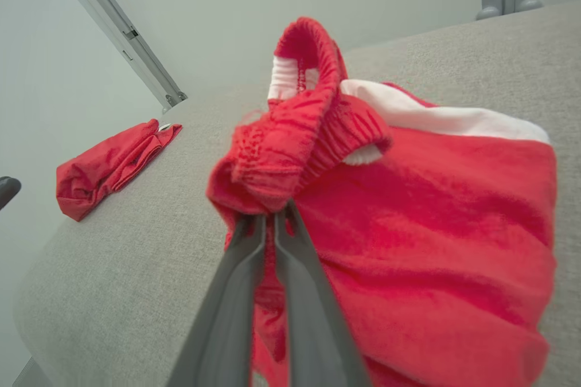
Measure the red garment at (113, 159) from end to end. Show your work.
Real size ≈ 17.6 cm
Endpoints: (58, 202), (158, 125)
Size in pixels = sqrt((158 - 58)^2 + (202 - 125)^2) = 126 px
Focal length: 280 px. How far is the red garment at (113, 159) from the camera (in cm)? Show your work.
Distance from the camera = focal length * real size / size in pixels = 280 * 17.6 / 126 = 39.1 cm
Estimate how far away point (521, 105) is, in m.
0.188
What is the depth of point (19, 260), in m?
0.686
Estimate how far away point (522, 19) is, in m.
0.260
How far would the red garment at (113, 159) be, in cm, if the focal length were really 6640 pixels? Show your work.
Distance from the camera = focal length * real size / size in pixels = 6640 * 17.6 / 126 = 927.5 cm
